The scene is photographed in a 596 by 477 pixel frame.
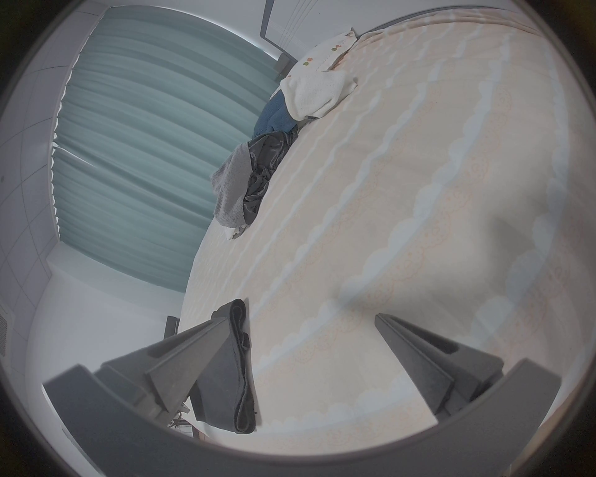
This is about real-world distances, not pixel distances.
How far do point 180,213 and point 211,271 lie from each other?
143.7cm

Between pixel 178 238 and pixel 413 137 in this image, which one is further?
pixel 178 238

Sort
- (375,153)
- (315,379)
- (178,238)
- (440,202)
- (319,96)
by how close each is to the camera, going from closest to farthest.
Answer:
(440,202) → (315,379) → (375,153) → (319,96) → (178,238)

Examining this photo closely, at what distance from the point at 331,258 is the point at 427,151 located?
12.7 cm

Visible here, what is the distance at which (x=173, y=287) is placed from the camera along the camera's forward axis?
219.0cm

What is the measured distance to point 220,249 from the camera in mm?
553

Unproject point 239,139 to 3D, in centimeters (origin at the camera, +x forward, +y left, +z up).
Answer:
(128.6, 53.0, 90.9)

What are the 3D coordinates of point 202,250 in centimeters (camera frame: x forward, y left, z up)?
(111.3, 71.8, -8.9)

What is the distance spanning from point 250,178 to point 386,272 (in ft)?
1.233

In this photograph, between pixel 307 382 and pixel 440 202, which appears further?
pixel 307 382

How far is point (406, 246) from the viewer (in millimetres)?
98

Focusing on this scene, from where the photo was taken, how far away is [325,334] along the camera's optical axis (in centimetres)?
12.1

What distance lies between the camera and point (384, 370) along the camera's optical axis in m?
0.076

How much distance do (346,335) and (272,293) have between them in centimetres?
11.8

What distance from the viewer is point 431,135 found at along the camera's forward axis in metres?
0.099

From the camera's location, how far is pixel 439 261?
0.253 ft

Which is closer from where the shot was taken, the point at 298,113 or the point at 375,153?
the point at 375,153

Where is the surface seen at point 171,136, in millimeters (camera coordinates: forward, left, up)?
(1065, 1144, 924)

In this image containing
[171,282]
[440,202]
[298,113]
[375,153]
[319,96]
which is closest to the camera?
[440,202]

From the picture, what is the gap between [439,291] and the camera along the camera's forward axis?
0.072 meters

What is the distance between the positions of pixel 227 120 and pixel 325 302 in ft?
5.327

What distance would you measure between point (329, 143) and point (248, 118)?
1.414 m

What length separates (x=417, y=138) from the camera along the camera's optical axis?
110 millimetres
